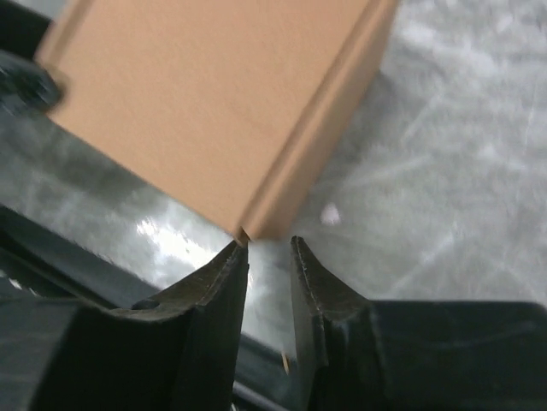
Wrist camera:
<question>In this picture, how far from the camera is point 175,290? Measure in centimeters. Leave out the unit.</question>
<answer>8.6</answer>
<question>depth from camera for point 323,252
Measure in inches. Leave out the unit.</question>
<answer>6.6</answer>
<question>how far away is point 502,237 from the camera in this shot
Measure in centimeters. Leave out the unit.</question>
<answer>15.5</answer>
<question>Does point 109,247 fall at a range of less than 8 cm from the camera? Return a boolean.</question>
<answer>False</answer>
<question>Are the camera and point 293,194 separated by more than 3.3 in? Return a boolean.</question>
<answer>True</answer>
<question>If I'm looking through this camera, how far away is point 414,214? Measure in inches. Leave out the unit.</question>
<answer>6.4</answer>
